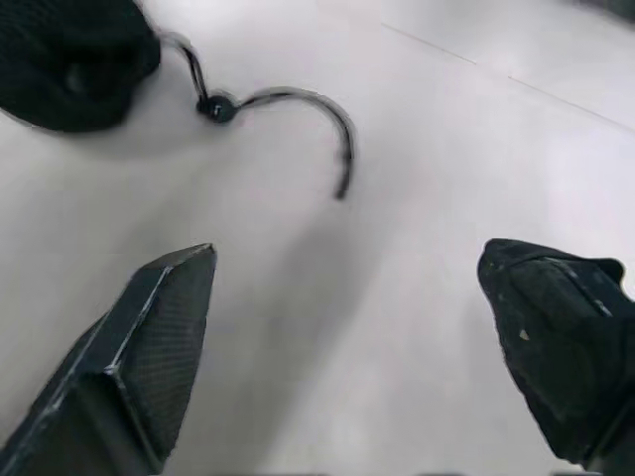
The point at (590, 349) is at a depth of 6.1 cm.
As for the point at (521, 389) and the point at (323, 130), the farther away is the point at (323, 130).
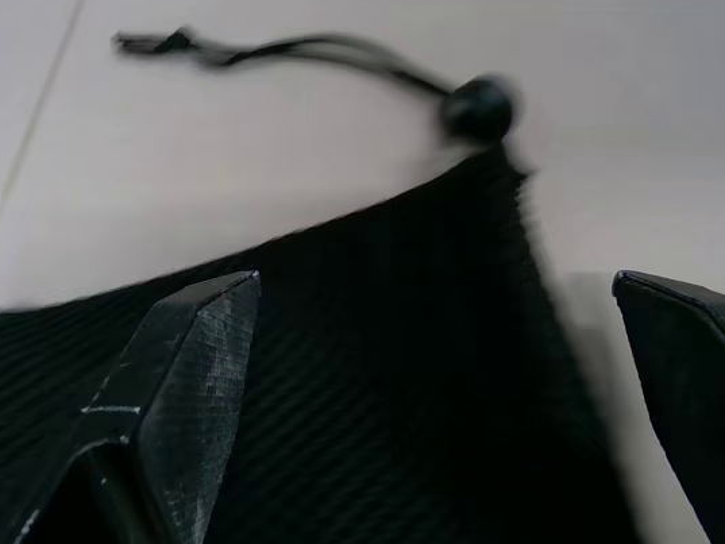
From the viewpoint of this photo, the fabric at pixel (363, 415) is 9.2 cm away.
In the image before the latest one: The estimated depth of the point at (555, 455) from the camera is 7.0 cm.
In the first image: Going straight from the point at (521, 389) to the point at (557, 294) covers 2.4 cm.
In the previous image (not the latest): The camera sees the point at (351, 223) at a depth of 18.0 cm.
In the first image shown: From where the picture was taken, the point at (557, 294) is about 6.8 cm away.
